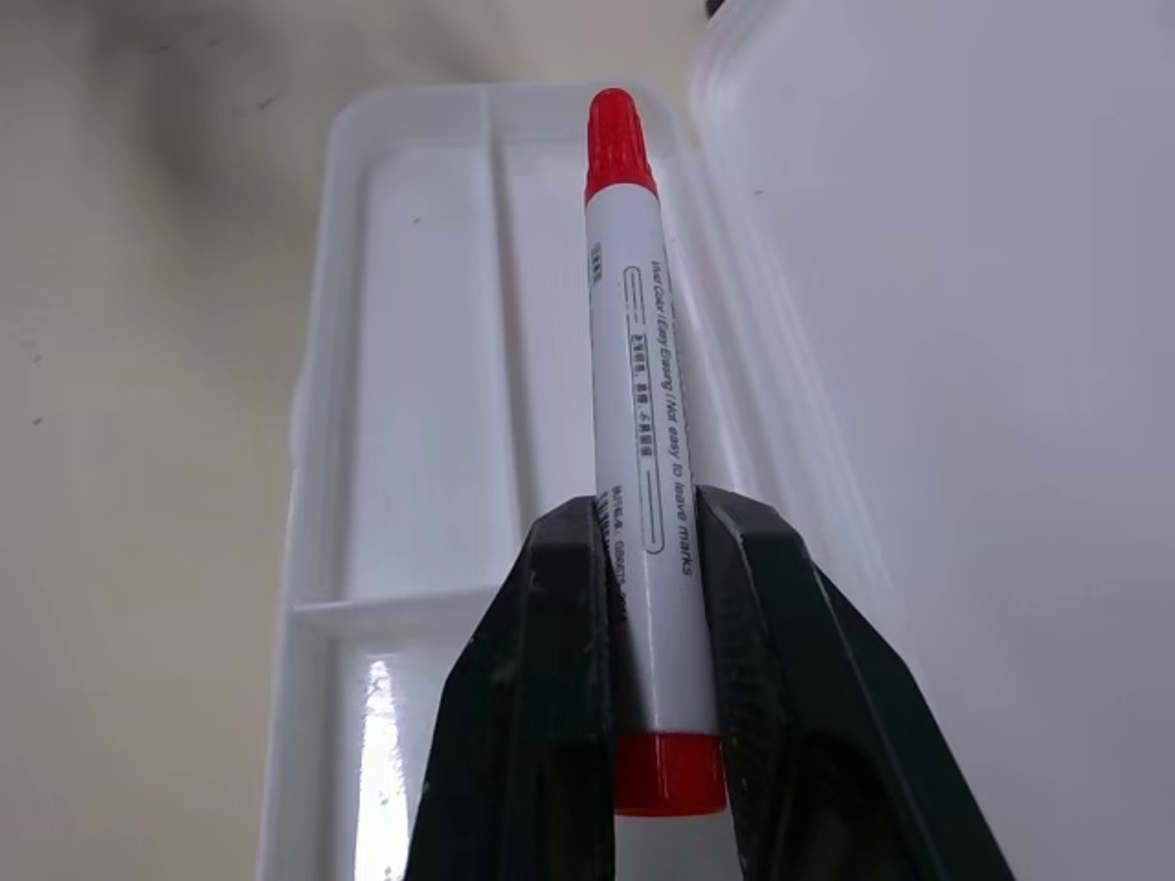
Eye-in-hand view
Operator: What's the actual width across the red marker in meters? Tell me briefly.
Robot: A gripper closing on the red marker needs an opening of about 0.012m.
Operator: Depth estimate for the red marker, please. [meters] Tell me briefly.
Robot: In this image, the depth of the red marker is roughly 0.093m.
